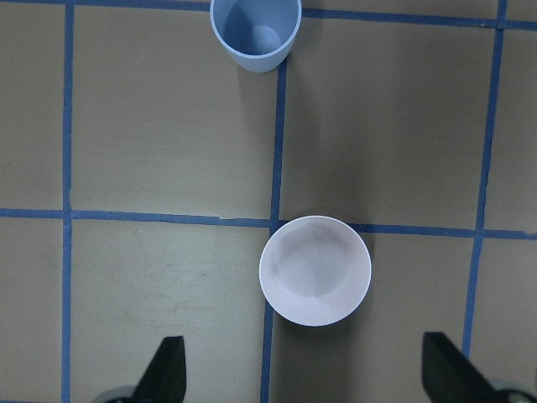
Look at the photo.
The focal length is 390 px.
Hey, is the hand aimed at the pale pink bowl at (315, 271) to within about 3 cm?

No

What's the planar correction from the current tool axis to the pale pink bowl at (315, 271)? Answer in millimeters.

right 38, down 56

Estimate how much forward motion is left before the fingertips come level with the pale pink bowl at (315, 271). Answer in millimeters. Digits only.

290

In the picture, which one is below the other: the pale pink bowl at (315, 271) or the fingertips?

The fingertips

